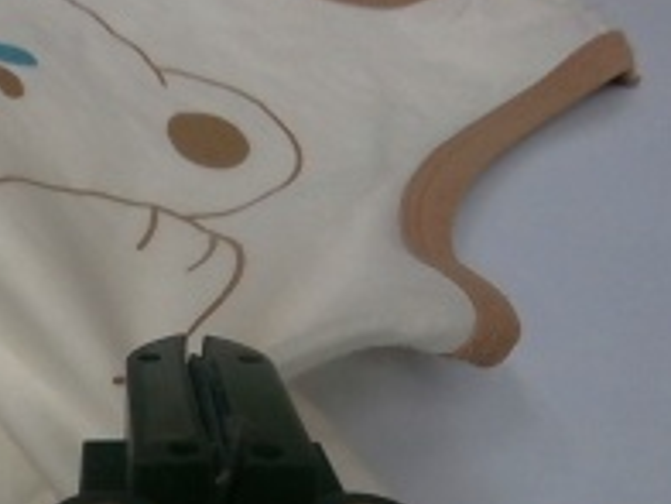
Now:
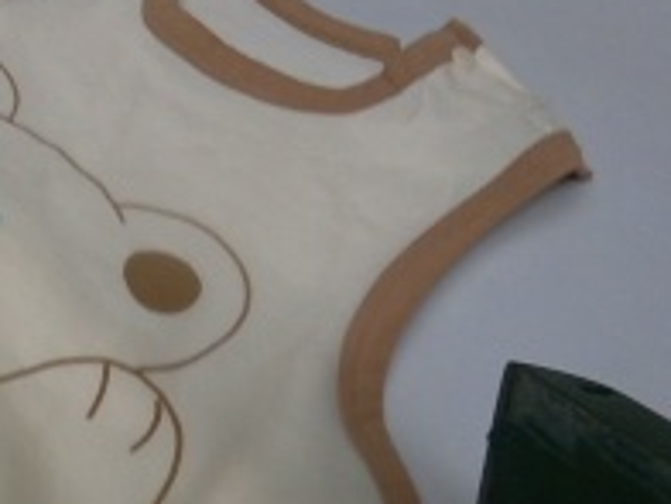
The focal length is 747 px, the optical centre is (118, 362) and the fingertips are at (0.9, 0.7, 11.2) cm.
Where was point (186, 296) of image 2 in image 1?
[234, 155]
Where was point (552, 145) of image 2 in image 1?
[605, 45]
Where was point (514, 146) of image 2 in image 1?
[565, 45]
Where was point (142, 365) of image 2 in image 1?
[191, 213]
